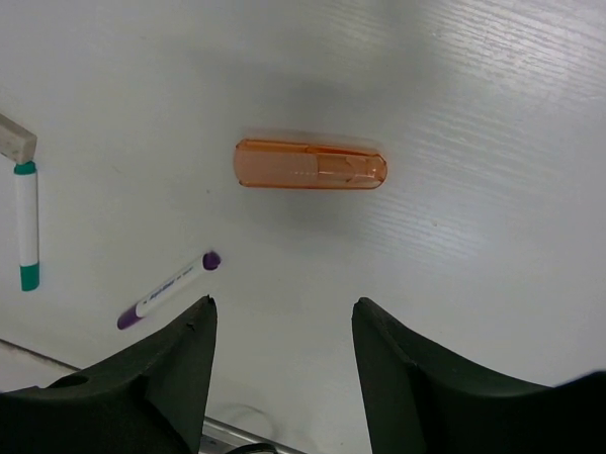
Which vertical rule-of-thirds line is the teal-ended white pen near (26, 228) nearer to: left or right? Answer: Left
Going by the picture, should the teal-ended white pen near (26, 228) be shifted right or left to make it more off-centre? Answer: Left
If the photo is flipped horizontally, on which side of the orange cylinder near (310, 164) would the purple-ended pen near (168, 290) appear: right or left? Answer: Right
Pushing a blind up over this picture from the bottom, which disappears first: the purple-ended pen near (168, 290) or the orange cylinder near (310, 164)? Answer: The purple-ended pen
